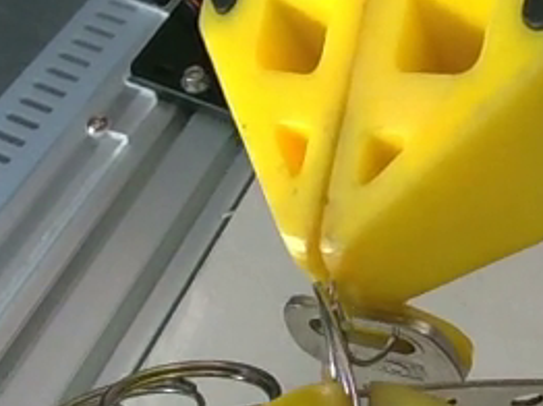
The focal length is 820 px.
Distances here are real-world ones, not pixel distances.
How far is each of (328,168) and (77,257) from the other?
10.98 inches

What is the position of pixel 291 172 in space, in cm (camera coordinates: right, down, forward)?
(0.2, -0.4, 9.5)

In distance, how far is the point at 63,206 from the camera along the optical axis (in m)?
0.369

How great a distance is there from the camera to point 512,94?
0.079 m

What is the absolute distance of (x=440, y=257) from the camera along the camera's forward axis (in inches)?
3.71

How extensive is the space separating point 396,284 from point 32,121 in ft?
1.080

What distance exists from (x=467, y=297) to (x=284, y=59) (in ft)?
0.843

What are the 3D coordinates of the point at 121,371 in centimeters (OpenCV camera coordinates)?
(-5.7, 6.5, 32.7)

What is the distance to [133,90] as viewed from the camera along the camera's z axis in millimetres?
405

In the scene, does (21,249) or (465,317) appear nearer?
(465,317)

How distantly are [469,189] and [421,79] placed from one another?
0.043ft

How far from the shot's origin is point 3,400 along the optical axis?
0.322 m

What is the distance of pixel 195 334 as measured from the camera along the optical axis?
334 mm

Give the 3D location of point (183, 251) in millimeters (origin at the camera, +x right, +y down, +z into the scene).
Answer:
(-37, 20, 356)

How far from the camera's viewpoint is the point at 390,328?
102mm

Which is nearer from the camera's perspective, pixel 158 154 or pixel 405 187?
pixel 405 187

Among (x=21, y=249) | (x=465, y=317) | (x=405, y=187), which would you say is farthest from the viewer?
(x=21, y=249)

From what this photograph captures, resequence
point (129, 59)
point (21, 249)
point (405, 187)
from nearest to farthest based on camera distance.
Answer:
1. point (405, 187)
2. point (21, 249)
3. point (129, 59)

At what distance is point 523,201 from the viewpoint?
0.299ft

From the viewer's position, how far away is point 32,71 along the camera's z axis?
0.413 meters

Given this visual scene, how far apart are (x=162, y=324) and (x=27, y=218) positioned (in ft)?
0.262

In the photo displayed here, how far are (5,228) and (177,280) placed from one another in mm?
79
